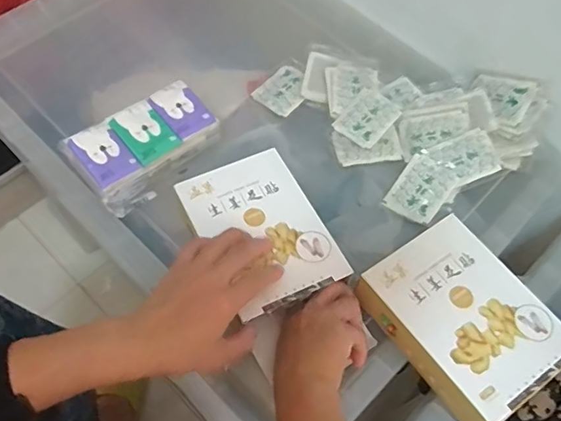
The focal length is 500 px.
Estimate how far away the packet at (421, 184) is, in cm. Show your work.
Endpoints: (442, 163), (405, 218)
Real size ≈ 7.9 cm
Size in the image = √((442 − 405)² + (218 − 163)²) = 66 px
Depth = focal length × real size ÷ size in the image = 500 × 7.9 ÷ 66 = 59.8 cm
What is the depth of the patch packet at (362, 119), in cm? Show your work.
Endpoints: (386, 97), (348, 139)
Real size ≈ 7.2 cm
Size in the image = √((386 − 348)² + (139 − 97)²) = 57 px
Depth = focal length × real size ÷ size in the image = 500 × 7.2 ÷ 57 = 63.2 cm
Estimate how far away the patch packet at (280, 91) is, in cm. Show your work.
Endpoints: (265, 107), (302, 72)
Real size ≈ 6.8 cm
Size in the image = √((302 − 265)² + (107 − 72)²) = 51 px
Depth = focal length × real size ÷ size in the image = 500 × 6.8 ÷ 51 = 66.7 cm
